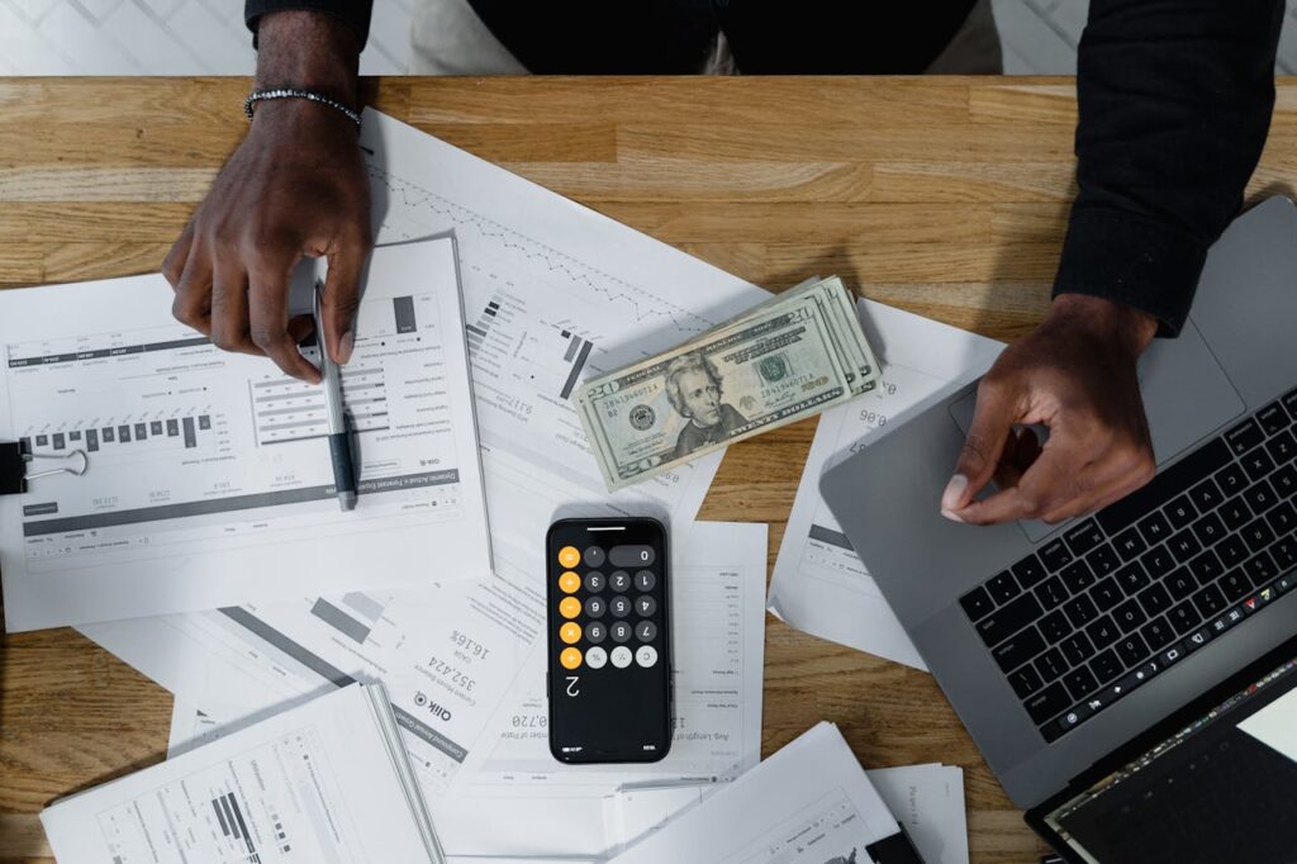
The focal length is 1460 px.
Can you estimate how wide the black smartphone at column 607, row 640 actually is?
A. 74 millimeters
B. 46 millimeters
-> A. 74 millimeters
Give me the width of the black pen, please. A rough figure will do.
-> 10 millimeters
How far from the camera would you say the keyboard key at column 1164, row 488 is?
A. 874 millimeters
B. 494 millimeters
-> A. 874 millimeters
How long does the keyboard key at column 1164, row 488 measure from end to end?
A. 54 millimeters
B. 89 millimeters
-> B. 89 millimeters
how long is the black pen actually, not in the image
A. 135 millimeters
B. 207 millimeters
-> A. 135 millimeters
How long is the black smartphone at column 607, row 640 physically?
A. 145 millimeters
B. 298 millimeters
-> A. 145 millimeters
